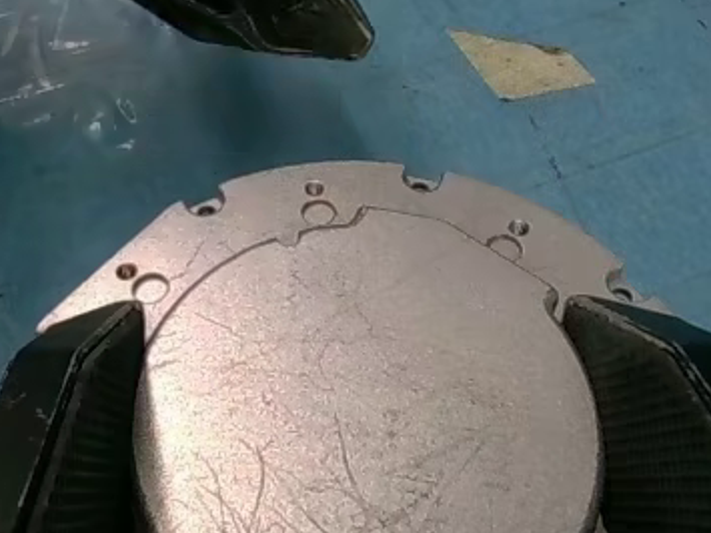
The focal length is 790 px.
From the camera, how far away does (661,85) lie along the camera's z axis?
0.632 ft

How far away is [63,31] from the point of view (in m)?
0.198

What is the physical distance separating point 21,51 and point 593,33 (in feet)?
0.474

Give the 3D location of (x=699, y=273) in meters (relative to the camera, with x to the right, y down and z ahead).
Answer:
(0.066, 0.001, 0.162)

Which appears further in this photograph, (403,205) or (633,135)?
(633,135)

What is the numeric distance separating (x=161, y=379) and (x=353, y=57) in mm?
71

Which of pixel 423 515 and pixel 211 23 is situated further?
pixel 211 23

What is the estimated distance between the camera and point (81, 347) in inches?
3.28

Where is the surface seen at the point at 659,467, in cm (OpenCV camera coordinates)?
(3.1, 2.0, 8.4)

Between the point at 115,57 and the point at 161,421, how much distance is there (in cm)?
13.1

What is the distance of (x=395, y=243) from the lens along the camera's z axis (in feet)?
0.351

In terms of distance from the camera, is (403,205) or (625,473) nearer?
(625,473)

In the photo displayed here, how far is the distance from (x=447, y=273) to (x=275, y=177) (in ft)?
0.098

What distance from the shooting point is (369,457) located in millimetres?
87

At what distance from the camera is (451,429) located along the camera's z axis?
0.090 meters

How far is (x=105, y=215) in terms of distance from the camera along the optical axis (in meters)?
0.164

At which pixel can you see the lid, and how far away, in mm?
(363, 439), 89 mm

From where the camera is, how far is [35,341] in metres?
0.085
